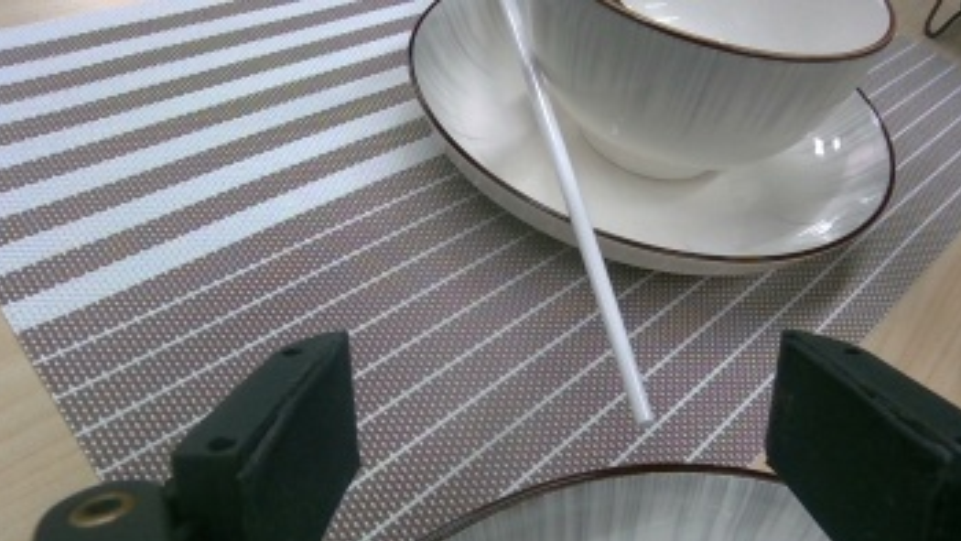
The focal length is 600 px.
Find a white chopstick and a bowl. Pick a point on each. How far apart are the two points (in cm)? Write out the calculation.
White chopstick: at (542, 111), depth ≈ 18.8 cm
Bowl: at (693, 83), depth ≈ 16.1 cm
Offset across the image ≈ 3.9 cm
Depth offset = 18.8 - 16.1 = 2.7 cm
Distance = sqrt(offset across the image^2 + depth offset^2) = sqrt(3.9^2 + 2.7^2) = 4.7 cm
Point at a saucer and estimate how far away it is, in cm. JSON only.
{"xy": [759, 215], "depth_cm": 22.0}
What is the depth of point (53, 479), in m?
0.137
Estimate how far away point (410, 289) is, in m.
0.186
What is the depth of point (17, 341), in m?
0.156
